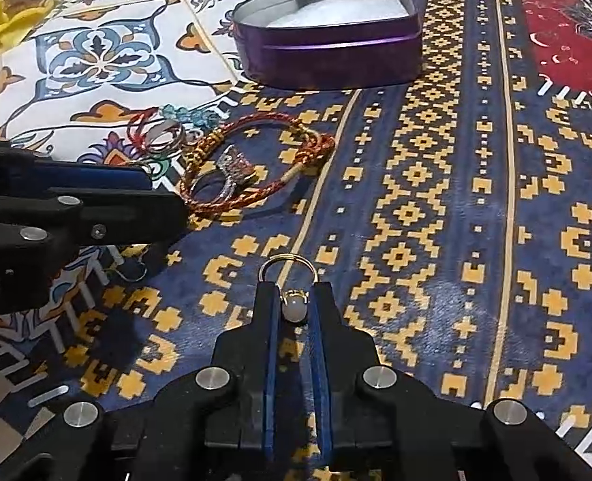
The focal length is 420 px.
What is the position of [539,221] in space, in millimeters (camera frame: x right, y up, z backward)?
(86, 4, -131)

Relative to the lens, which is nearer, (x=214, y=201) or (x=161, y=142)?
(x=214, y=201)

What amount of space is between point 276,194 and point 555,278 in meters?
0.108

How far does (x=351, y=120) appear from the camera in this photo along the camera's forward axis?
0.179 metres

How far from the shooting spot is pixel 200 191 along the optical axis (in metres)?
0.171

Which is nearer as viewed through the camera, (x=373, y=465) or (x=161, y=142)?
(x=373, y=465)

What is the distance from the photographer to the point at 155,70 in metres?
0.236

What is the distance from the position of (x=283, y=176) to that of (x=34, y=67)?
0.194 meters

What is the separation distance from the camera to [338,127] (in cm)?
17.8

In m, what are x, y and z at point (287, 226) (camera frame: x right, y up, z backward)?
(-0.003, 0.005, -0.154)

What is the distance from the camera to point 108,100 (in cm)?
20.7

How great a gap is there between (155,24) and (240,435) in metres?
0.284

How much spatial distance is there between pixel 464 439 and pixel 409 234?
0.083 meters

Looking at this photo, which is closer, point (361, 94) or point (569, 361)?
point (569, 361)

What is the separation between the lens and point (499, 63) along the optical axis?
0.189 m

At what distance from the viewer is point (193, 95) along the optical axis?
0.712ft

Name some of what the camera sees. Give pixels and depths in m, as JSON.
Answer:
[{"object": "bedspread", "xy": [503, 184], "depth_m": 0.143}, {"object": "pale stone", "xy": [295, 308], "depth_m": 0.128}]

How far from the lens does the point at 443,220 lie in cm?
14.1
